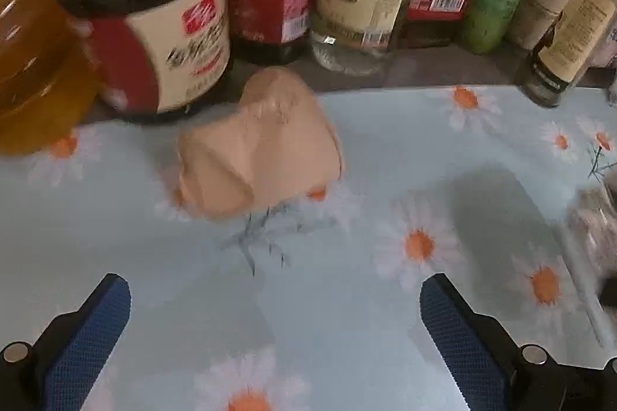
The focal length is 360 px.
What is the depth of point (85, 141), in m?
0.227
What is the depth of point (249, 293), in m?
0.187
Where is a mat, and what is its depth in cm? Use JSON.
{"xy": [334, 314], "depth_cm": 18.3}
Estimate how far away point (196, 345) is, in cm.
17.3
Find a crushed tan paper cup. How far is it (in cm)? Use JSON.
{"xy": [258, 153], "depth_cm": 17.1}
